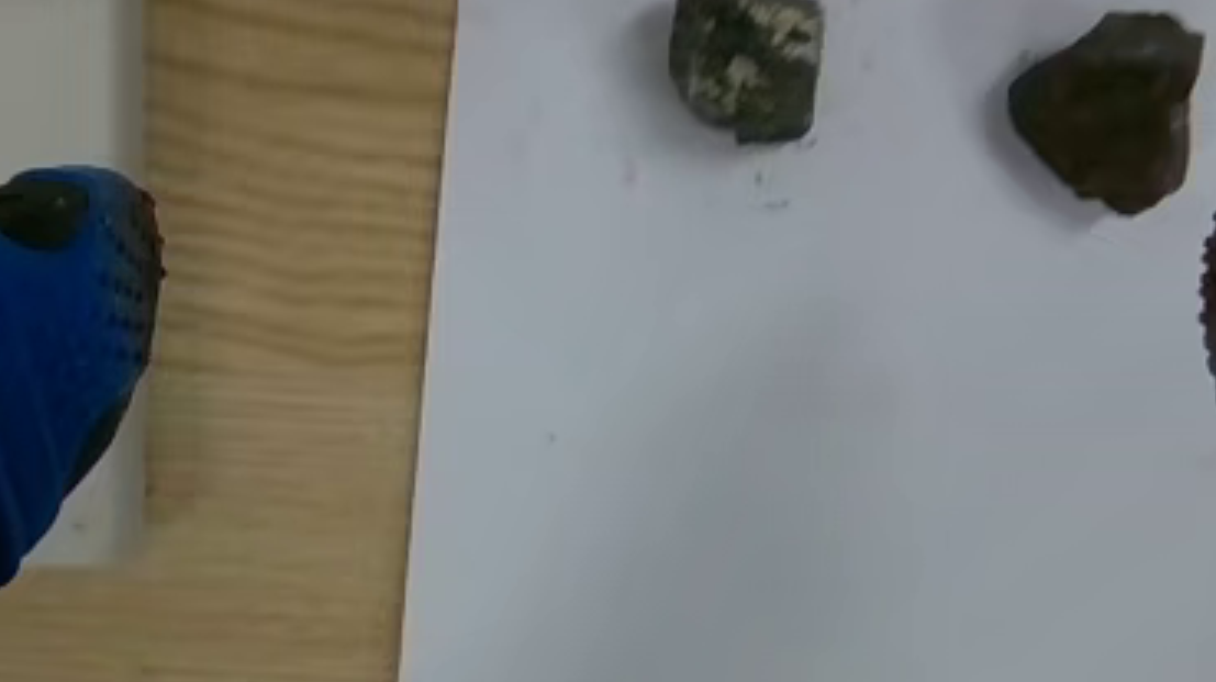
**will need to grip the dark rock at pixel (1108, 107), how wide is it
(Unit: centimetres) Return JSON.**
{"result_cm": 2.3}

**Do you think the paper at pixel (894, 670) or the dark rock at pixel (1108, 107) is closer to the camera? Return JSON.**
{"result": "dark rock"}

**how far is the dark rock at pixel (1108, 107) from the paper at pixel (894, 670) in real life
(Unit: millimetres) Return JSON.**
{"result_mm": 94}

